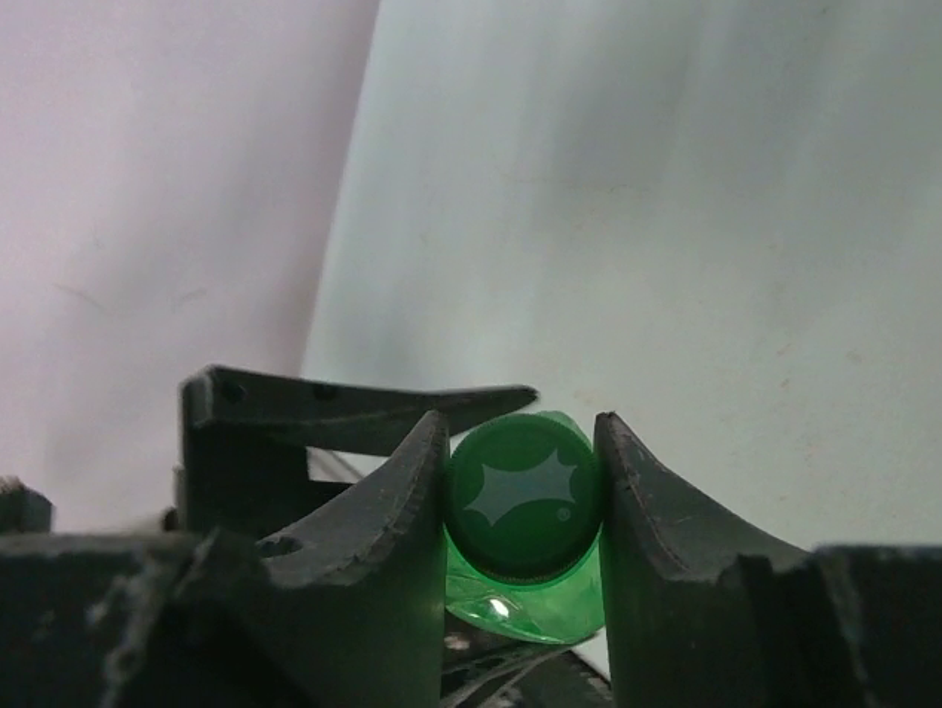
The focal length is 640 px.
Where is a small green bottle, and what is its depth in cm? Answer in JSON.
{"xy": [525, 481], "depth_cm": 10.6}
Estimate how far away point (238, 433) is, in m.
0.225
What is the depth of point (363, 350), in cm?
63.6
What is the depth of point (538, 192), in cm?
48.3
